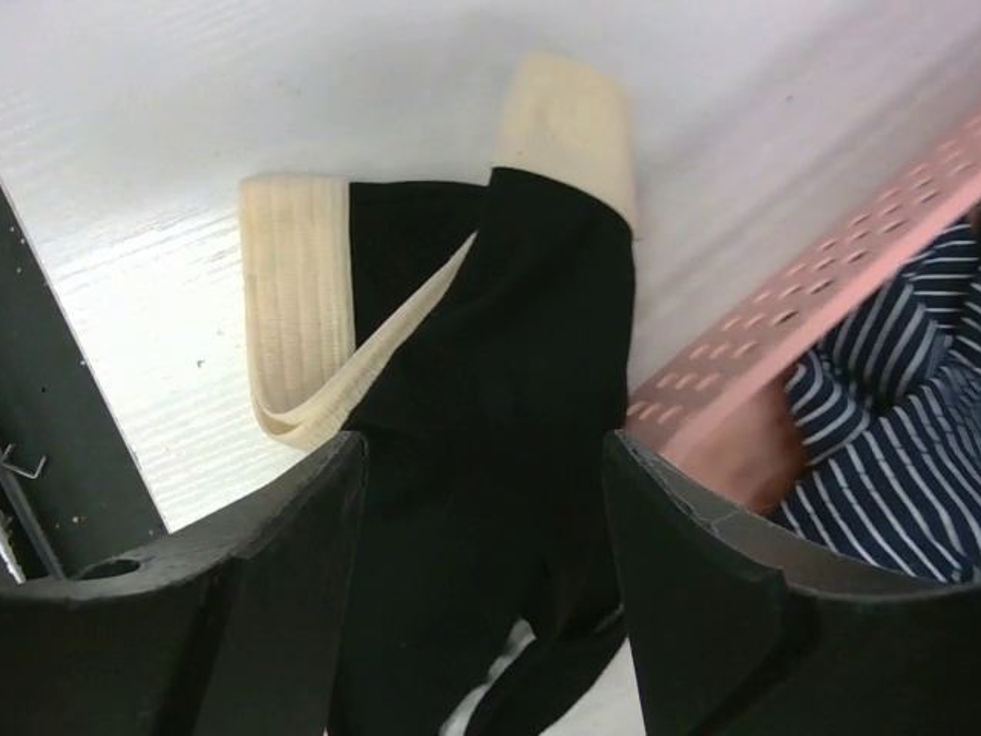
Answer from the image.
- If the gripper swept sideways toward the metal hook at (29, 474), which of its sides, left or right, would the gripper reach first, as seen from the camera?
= right
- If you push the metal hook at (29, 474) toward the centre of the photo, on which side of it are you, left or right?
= left
